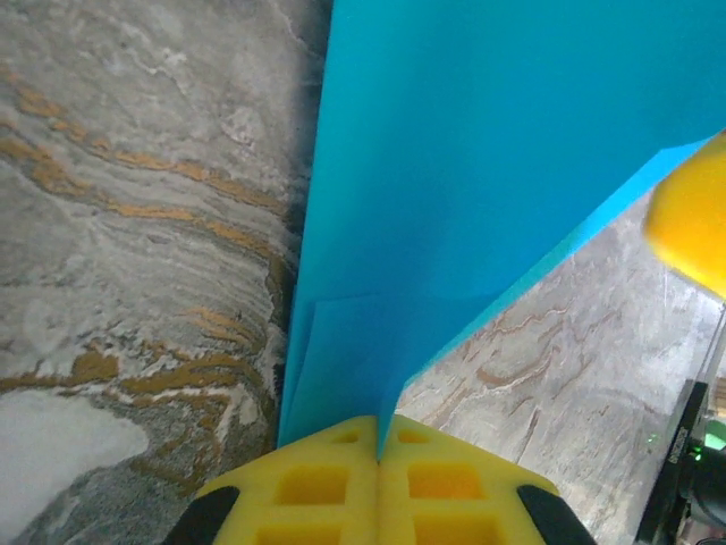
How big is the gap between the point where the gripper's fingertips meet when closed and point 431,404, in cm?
2.7

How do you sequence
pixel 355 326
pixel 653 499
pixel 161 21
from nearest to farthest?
pixel 161 21 < pixel 355 326 < pixel 653 499

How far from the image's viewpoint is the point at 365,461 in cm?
7.0

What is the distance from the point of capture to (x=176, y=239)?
6.5 cm

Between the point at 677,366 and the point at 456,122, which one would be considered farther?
the point at 677,366

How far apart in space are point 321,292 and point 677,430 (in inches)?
17.17

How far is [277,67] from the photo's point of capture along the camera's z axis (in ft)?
0.241

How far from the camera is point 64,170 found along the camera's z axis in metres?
0.054

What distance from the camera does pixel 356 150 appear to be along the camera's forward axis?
3.08 inches

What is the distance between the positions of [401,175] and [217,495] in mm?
58

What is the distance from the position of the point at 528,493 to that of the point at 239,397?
0.154ft

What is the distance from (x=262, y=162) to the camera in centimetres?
7.4

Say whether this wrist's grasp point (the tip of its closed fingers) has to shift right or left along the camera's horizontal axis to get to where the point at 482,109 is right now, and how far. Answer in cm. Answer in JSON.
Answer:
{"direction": "right", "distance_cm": 1.9}

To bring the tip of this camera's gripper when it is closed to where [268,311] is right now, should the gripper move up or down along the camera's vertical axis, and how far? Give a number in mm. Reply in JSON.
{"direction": "up", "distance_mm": 28}

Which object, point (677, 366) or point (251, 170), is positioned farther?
point (677, 366)

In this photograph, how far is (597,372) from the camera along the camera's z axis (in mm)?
211

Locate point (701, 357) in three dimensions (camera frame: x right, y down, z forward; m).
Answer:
(0.333, 0.084, 0.441)

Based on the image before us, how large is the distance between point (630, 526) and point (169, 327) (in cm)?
35.2

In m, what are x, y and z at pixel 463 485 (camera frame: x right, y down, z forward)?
(0.015, 0.033, 0.070)

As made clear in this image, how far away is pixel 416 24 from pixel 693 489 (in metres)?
0.440

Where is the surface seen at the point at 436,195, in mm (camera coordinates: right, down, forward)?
(12, -14, 81)

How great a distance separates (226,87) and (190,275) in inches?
1.15

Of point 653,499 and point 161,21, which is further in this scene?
point 653,499

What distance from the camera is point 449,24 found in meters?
0.076

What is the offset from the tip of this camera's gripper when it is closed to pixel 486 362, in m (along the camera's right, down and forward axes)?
(0.034, -0.008, 0.041)

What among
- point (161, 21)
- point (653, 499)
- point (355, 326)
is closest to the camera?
point (161, 21)

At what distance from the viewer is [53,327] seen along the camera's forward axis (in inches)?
2.18
